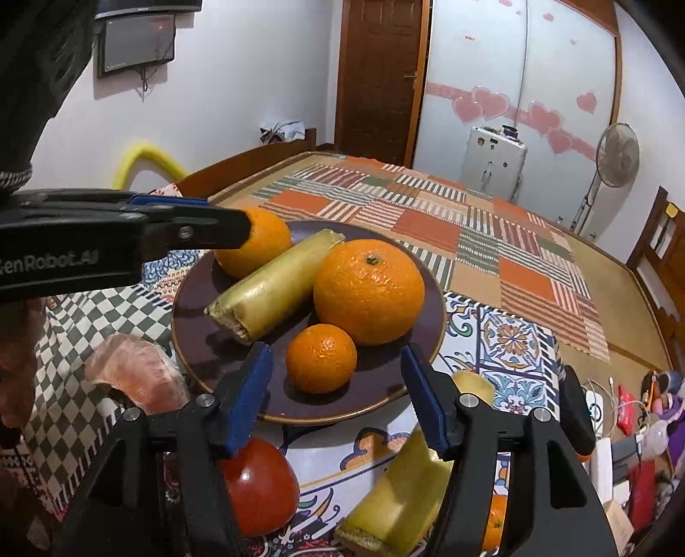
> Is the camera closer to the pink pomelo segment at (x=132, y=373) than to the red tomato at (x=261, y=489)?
no
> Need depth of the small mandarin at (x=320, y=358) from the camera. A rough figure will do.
12 cm
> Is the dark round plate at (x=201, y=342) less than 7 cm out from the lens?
no
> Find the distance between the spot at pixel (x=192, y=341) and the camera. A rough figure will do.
15 cm
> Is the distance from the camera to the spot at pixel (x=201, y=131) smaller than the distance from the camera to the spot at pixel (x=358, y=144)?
yes
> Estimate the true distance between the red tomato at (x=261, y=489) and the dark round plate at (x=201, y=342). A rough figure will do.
11 cm
